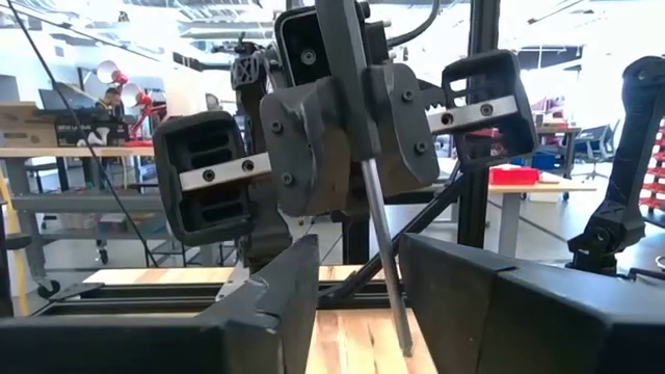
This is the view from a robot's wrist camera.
<question>Tell me the distance from the viewpoint to point (594,242). Answer in mm. No need to be exact. Tell me briefly.</question>
<answer>It's roughly 592 millimetres from the lens.</answer>
<question>Point (540,324) or point (115,19): which one is nearer the camera? Tell me briefly.</question>
<answer>Pretty sure it's point (540,324).</answer>
<question>Can you estimate how far point (115,19) is from point (594,242)? Answer in mm. No need to be exact. Tell me briefly.</question>
<answer>Roughly 5532 millimetres in a straight line.</answer>
<question>In this picture, how far from the camera is point (364,295)? Answer in mm. No need to be exact. Tell me briefly.</question>
<answer>595 millimetres, roughly.</answer>
<question>Point (17,135) is less than 800 millimetres from camera, true? True or false?</question>
<answer>false</answer>
<question>Which one is deeper in the image, point (594,226) or point (578,172)? Tell me briefly.</question>
<answer>Point (578,172) is the farther one.</answer>
